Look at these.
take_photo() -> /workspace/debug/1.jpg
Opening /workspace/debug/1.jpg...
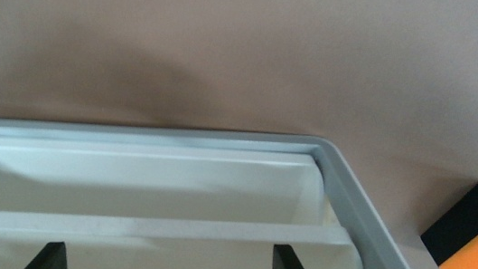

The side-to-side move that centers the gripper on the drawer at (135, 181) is 1.2 in to the left.
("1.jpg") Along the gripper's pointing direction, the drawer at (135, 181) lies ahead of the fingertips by 3.7 in.
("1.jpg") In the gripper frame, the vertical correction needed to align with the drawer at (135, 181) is 0.7 in up.
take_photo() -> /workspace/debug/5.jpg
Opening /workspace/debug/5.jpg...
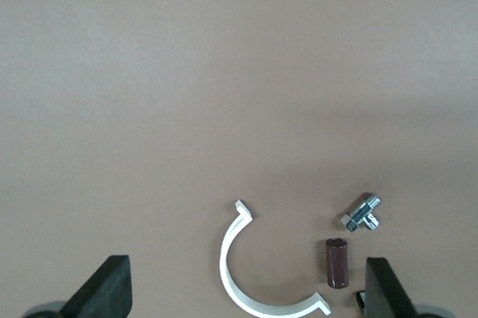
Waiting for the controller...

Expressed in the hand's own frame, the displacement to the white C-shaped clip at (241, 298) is 1.3 in to the left, 7.9 in down and 14.3 in forward.
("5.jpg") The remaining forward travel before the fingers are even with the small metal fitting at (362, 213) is 14.5 in.
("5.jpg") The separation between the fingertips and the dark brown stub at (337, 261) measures 15.9 in.
